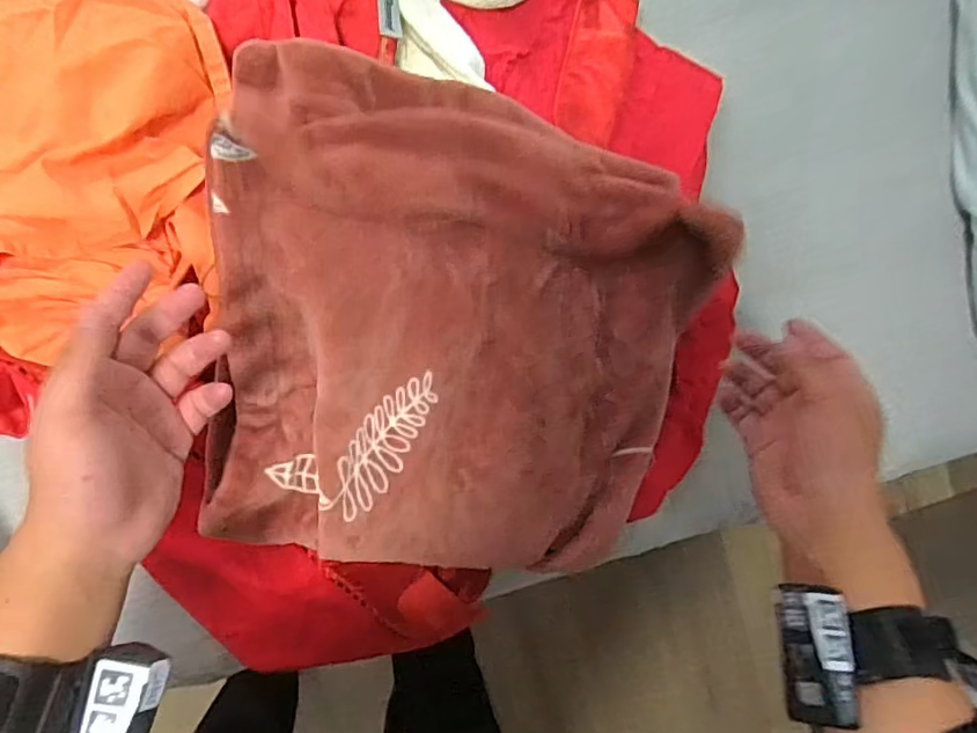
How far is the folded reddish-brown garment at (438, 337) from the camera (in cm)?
50.9
